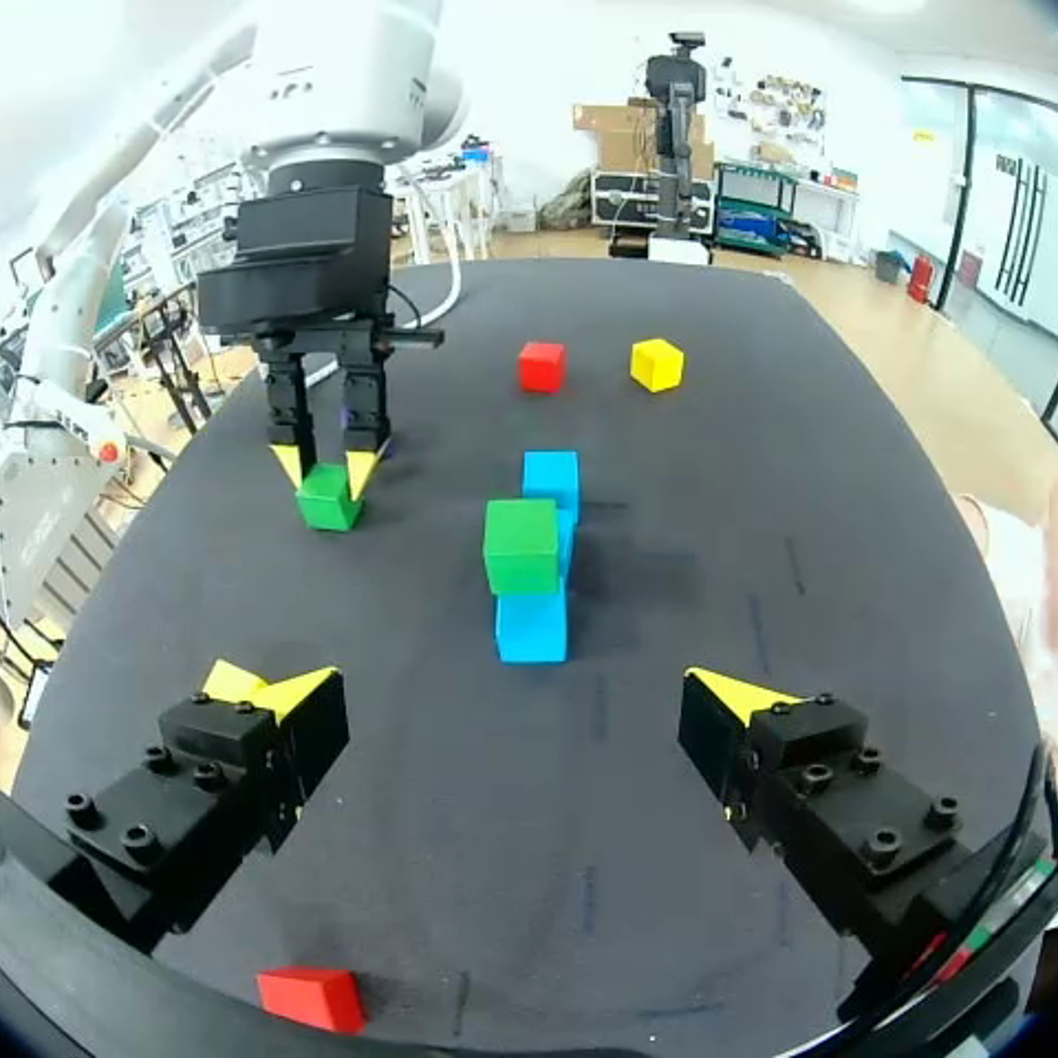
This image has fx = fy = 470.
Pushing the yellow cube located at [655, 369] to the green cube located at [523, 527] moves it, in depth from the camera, closer
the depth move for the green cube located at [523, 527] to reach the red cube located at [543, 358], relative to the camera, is farther
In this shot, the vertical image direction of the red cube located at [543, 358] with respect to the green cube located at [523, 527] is up.
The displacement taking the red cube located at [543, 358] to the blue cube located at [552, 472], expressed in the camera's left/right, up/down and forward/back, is 0.2 cm right, 9.7 cm down and 8.9 cm back.
